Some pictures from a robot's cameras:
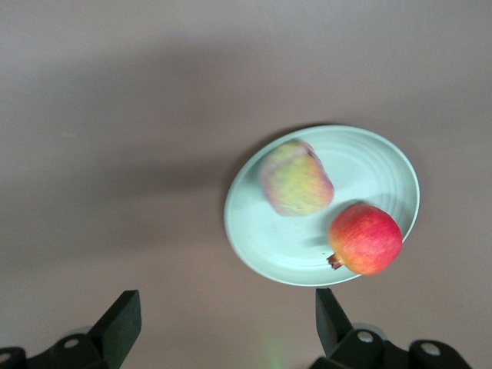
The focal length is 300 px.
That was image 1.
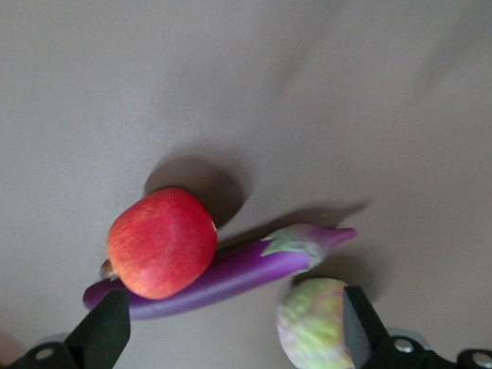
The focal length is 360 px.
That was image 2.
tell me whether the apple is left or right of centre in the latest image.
Left

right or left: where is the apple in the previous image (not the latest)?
Right

